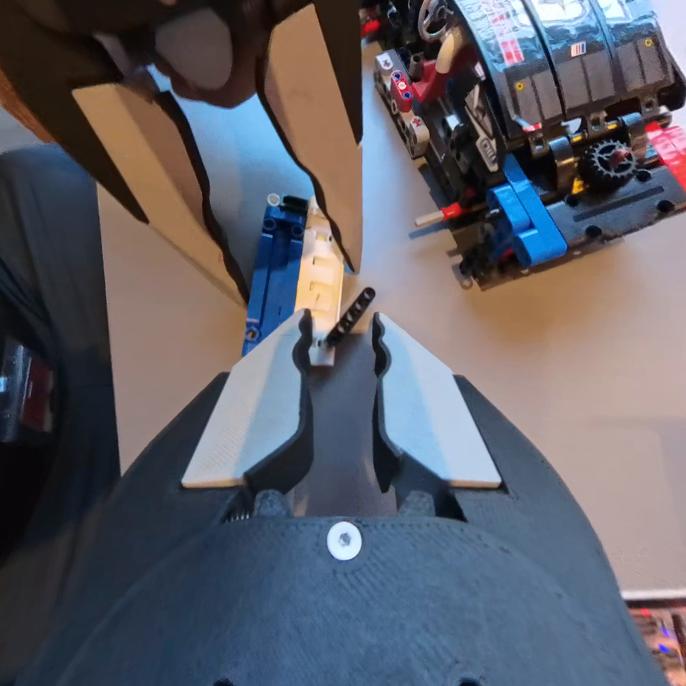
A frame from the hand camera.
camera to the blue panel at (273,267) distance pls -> Approx. 16.9 centimetres
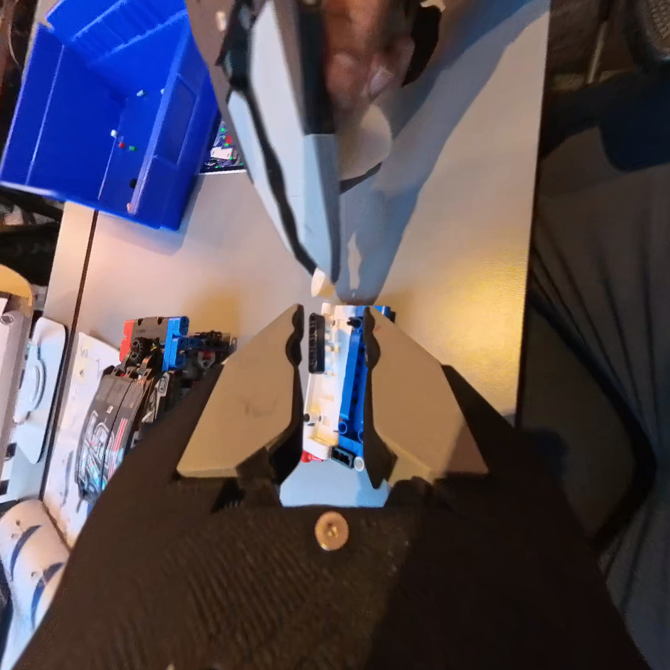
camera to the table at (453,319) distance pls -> Approx. 15.7 centimetres
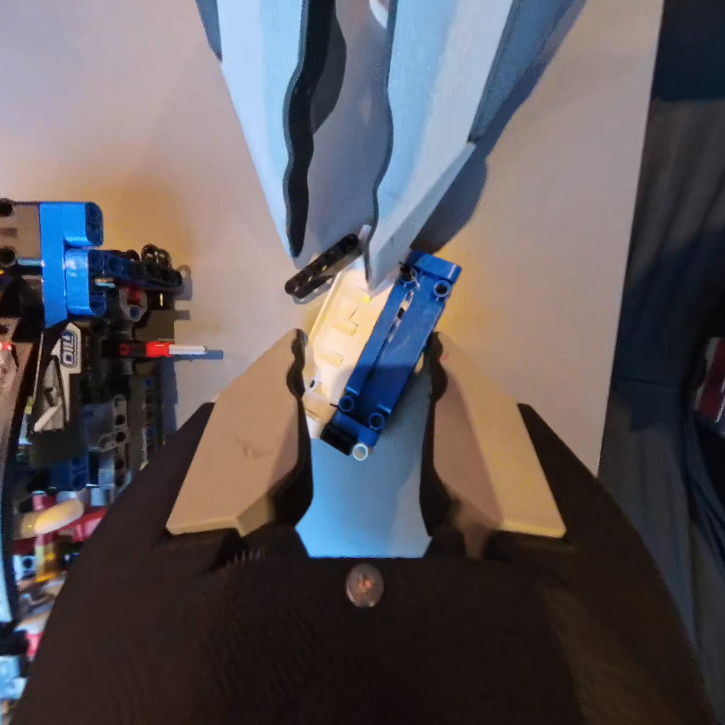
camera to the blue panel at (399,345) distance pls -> Approx. 14.6 centimetres
